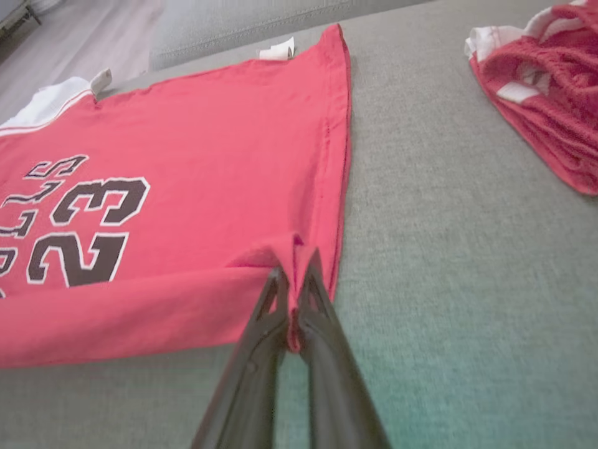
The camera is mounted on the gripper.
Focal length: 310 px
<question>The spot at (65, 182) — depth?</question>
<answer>245 millimetres</answer>
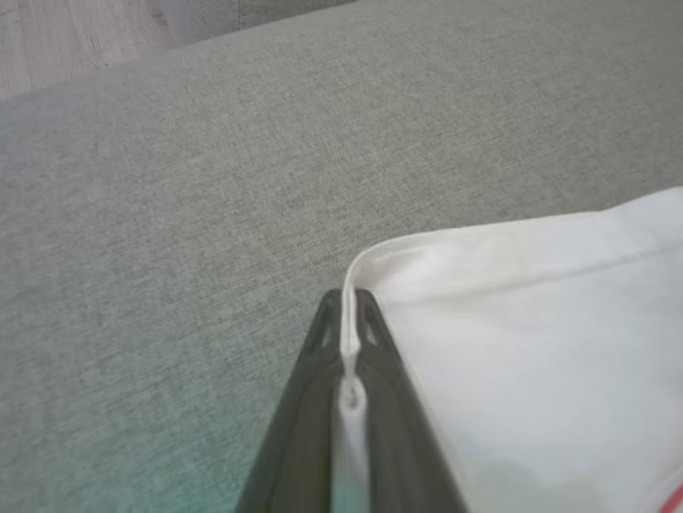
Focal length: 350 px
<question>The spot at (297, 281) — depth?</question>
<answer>107 millimetres</answer>
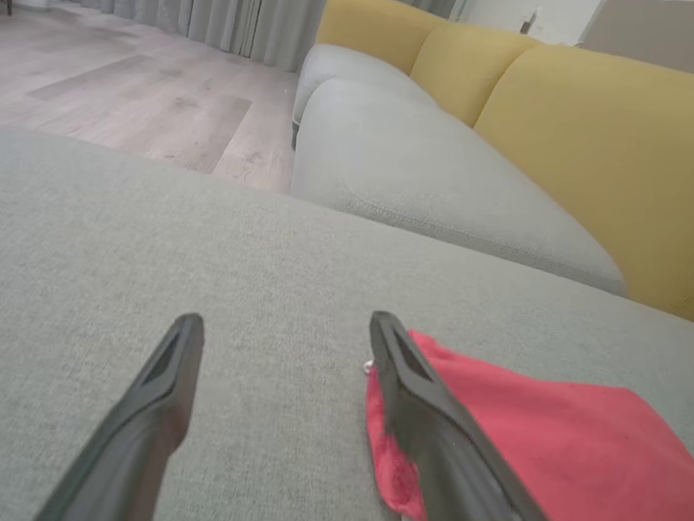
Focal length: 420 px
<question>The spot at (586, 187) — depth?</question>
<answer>1036 millimetres</answer>
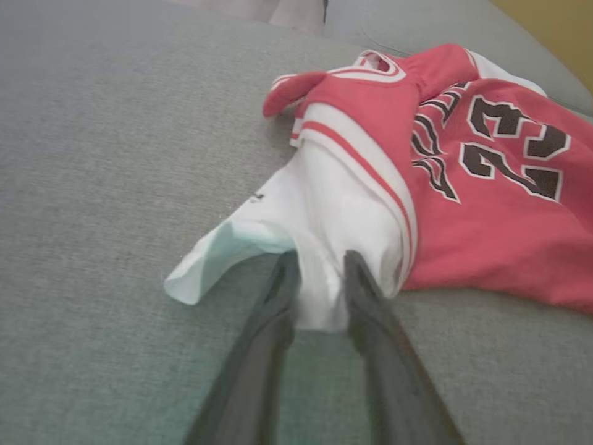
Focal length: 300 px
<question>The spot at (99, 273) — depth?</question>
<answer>133 millimetres</answer>
